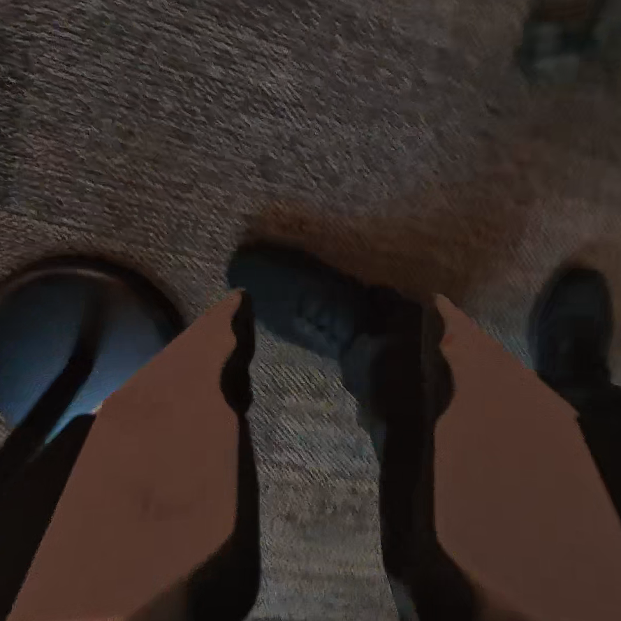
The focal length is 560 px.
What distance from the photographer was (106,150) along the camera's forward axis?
0.644 m

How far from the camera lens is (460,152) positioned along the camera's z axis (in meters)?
0.692

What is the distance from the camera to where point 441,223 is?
71.0 cm

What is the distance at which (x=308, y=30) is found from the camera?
640 mm

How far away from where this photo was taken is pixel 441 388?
102 millimetres

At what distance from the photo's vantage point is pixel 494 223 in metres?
0.719

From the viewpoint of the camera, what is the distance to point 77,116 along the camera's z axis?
632 mm
